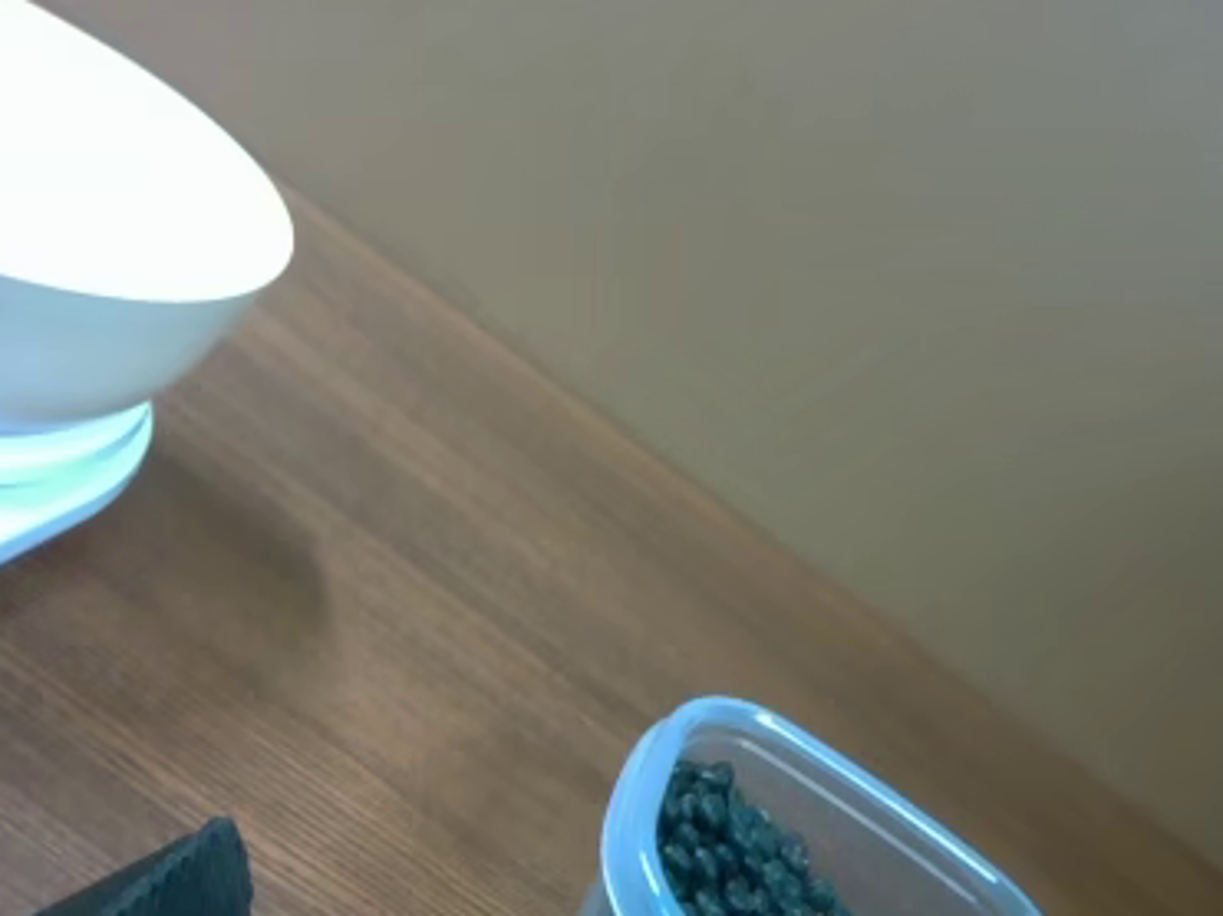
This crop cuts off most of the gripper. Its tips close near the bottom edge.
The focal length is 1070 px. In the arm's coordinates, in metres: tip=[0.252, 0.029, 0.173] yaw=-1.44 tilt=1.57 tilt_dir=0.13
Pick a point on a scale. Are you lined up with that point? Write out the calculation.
Scale: at (8, 225)
Going straight down, the gripper lands: below the picture
Error right in the picture ≈ -0.205 m
Error up in the picture ≈ 0.270 m
Picture right, in the arm's axes = (cos(yaw), sin(yaw)) = (cos(-1.44), sin(-1.44)) = (0.130, -0.991)
Picture up, in the arm's axes = (-sin(yaw), cos(yaw)) = (0.991, 0.130)
Move = error right × picture right + error up × picture up = -0.205 × (0.130, -0.991) + 0.270 × (0.991, 0.130) = (0.241, 0.238) m
New position = tip + move = (0.252, 0.029) + (0.241, 0.238) = (0.493, 0.267) m
Length of the move = √(0.241² + 0.238²) = 0.339 m
Lined up (within 0.02 m)? 0.339 ≥ 0.02, so no
